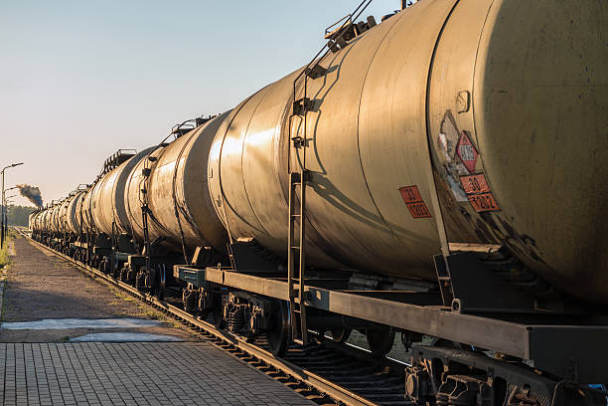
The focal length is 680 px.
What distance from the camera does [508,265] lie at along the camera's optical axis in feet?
16.3

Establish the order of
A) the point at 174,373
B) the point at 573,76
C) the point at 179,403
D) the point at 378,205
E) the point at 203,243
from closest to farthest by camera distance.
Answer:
the point at 573,76 → the point at 378,205 → the point at 179,403 → the point at 174,373 → the point at 203,243

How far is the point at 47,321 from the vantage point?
47.5ft

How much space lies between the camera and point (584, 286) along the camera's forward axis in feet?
15.4

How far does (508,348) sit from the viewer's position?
4.47 m

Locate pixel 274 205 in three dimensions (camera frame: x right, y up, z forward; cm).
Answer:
(-38, -3, 887)

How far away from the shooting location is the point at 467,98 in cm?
473

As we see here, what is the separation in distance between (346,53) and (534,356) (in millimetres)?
4330

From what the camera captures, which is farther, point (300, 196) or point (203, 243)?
point (203, 243)

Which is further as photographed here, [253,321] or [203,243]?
[203,243]

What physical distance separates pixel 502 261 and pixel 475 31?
165 cm

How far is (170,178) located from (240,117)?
4.26 meters

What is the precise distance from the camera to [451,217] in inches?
209

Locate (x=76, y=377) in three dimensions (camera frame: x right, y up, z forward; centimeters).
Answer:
(-300, -230, 902)

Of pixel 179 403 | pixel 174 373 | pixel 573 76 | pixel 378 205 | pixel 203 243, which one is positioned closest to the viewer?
pixel 573 76

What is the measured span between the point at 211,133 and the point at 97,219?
1485 cm

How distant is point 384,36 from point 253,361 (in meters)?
5.66

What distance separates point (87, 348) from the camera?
1120cm

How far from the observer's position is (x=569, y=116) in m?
4.35

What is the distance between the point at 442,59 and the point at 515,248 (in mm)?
1515

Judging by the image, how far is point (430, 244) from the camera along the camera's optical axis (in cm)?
580

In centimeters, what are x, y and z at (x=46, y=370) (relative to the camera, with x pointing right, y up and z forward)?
(-355, -231, 944)

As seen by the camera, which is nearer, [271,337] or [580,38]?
[580,38]
